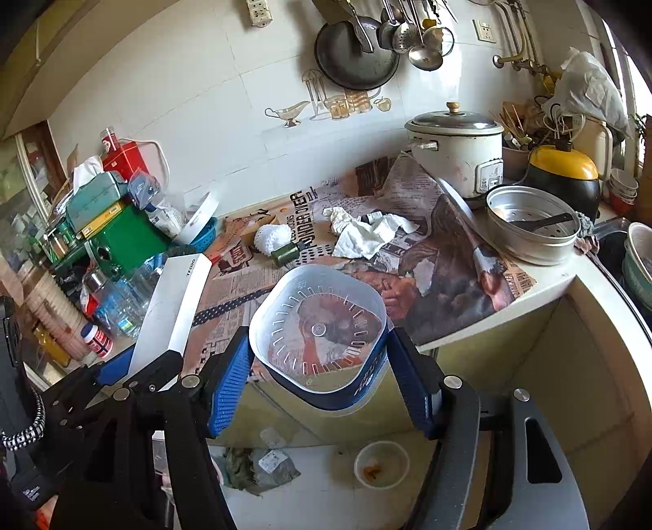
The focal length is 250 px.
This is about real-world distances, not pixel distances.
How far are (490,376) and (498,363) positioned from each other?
3.07 inches

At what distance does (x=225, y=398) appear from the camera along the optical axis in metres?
0.073

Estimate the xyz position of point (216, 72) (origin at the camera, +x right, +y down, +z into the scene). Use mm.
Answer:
(-290, -558, 502)

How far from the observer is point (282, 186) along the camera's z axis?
0.743 m

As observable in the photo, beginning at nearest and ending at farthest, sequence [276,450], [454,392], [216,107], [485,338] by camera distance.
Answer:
[454,392] → [485,338] → [216,107] → [276,450]

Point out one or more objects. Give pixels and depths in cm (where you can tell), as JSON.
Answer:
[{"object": "small bowl", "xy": [381, 465], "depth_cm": 68.3}, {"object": "yellow-lidded pot", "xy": [564, 175]}, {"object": "white foam net", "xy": [271, 237]}, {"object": "crumpled bag", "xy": [261, 465], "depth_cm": 75.0}, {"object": "newspaper-covered counter", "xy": [461, 285], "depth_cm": 35.7}, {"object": "small green bottle", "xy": [287, 253], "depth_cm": 51.5}]

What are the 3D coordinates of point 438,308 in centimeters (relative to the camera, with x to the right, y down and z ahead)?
(17.9, 5.8, 34.1)

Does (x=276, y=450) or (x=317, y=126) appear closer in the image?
(x=317, y=126)

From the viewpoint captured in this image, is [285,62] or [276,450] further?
[276,450]

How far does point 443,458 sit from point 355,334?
0.068 m

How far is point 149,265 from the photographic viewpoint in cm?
56.1

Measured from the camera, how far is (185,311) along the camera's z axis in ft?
0.567

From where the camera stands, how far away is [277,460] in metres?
0.776

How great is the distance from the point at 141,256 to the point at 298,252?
45.5 cm

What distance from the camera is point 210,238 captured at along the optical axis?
2.265 ft

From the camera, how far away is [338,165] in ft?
2.328

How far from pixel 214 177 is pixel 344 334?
2.479 ft

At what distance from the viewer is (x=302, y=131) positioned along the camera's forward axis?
0.643 m
